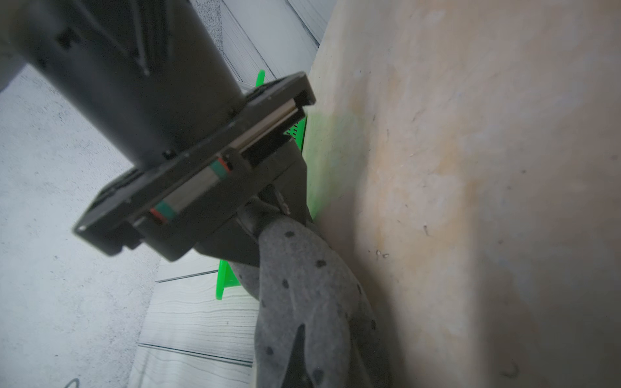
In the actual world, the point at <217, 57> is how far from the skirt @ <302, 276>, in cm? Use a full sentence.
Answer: Taking depth into account, the point at <217, 57> and the skirt @ <302, 276> are 9 cm apart.
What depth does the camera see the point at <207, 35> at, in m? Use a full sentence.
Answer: From the lens, the point at <207, 35> is about 0.09 m away.
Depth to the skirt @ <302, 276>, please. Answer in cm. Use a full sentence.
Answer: In this image, the depth of the skirt @ <302, 276> is roughly 9 cm.
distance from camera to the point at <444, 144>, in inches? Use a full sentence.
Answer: In camera coordinates, the point at <444, 144> has a depth of 3 in.
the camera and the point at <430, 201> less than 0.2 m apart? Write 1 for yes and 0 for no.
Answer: 1
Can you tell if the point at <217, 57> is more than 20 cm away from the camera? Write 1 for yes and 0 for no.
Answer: 0
